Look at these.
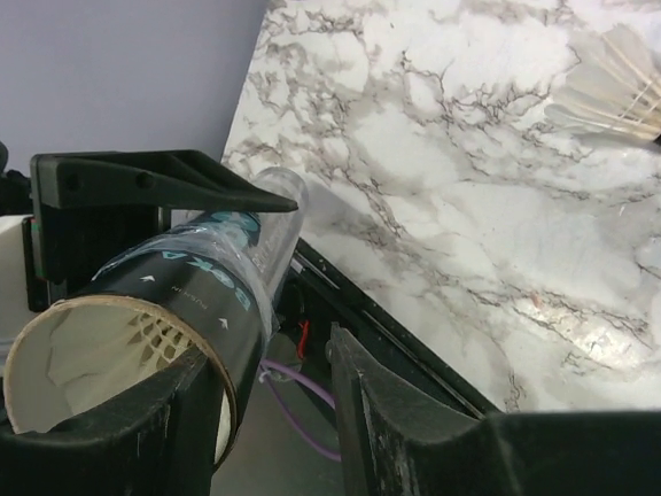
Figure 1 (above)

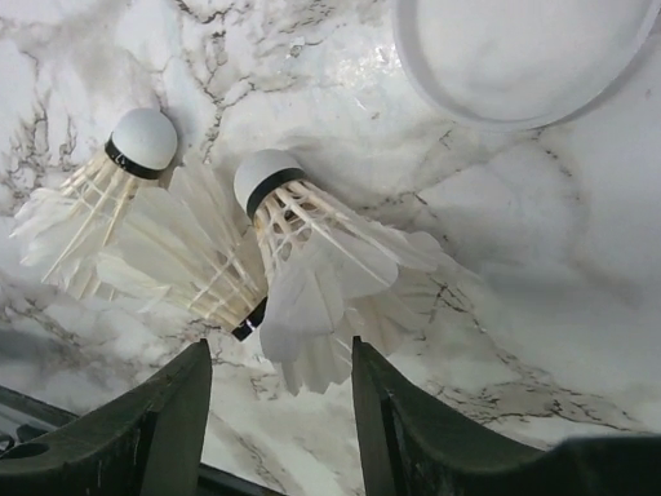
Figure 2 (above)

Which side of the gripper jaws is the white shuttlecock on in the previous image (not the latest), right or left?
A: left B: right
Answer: B
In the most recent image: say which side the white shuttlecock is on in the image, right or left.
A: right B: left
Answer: B
